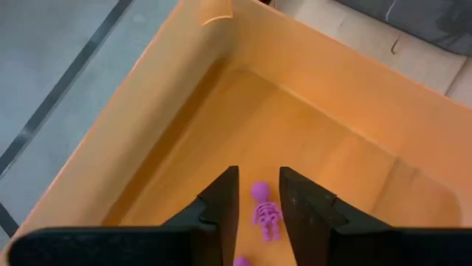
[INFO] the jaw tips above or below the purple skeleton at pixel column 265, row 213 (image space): above
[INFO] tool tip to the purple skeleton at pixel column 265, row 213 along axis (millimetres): 20
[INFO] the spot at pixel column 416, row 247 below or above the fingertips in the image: below
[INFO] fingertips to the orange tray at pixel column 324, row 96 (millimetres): 63
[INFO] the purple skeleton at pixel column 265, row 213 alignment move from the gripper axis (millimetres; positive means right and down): (6, 36)
